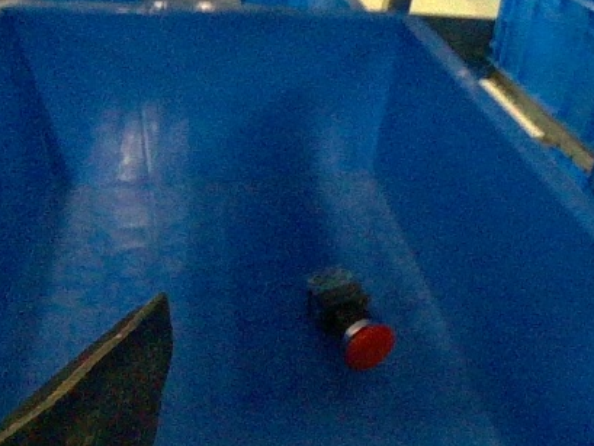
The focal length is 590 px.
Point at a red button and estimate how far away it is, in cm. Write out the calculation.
Location: (371, 345)
Opposite edges: (349, 367), (388, 328)
Size in pixels = sqrt((388 - 349)^2 + (367 - 328)^2) = 55 px
Actual size: about 3.7 cm
Distance = focal length * actual size / size in pixels = 590 * 3.7 / 55 = 39.7 cm
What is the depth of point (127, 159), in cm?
53.8
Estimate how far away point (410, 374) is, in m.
0.410
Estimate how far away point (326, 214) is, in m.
0.550
